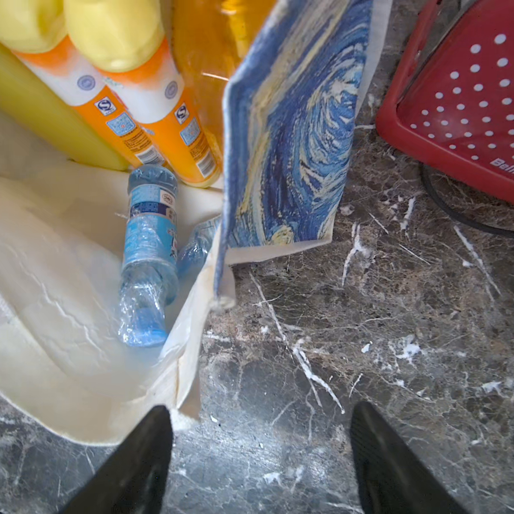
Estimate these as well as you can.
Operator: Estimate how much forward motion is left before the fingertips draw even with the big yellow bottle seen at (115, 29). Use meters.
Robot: I'd say 0.114 meters.
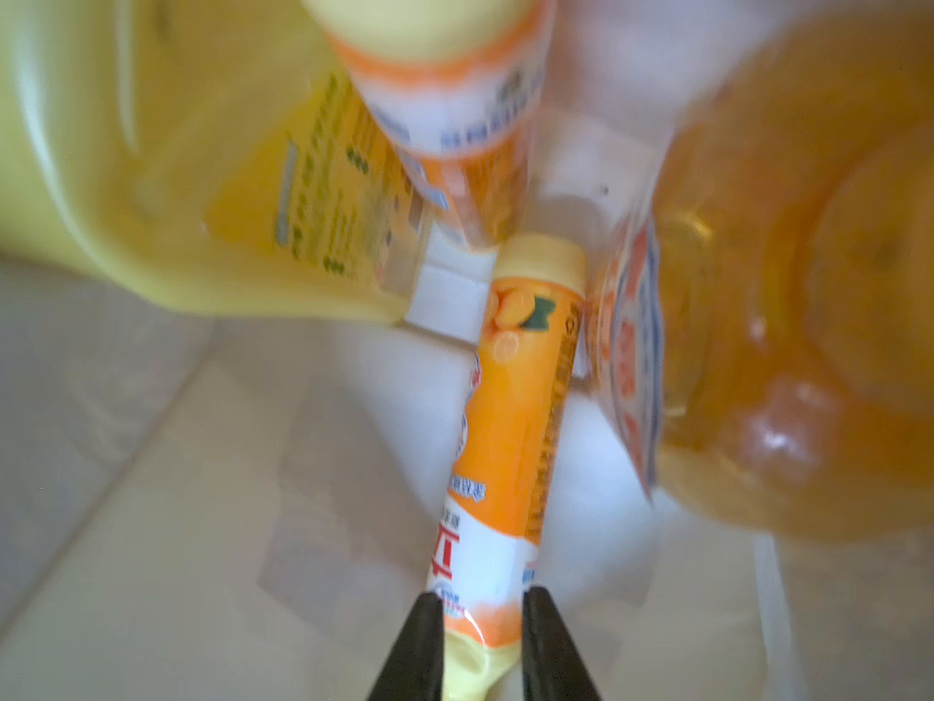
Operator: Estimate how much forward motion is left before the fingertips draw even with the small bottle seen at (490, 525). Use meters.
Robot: I'd say 0.086 meters.
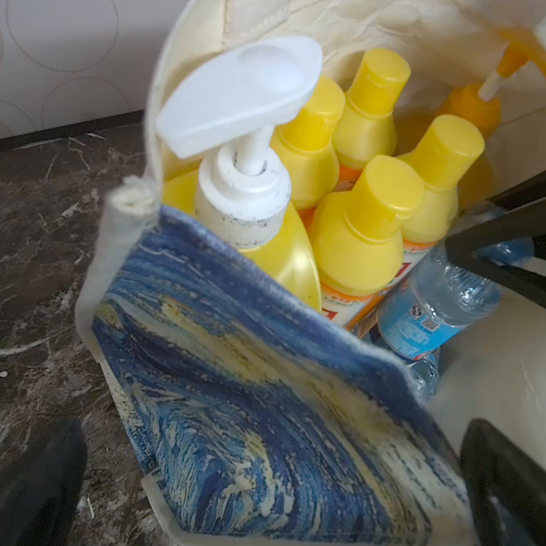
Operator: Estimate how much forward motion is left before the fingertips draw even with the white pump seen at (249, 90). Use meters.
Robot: I'd say 0.040 meters.
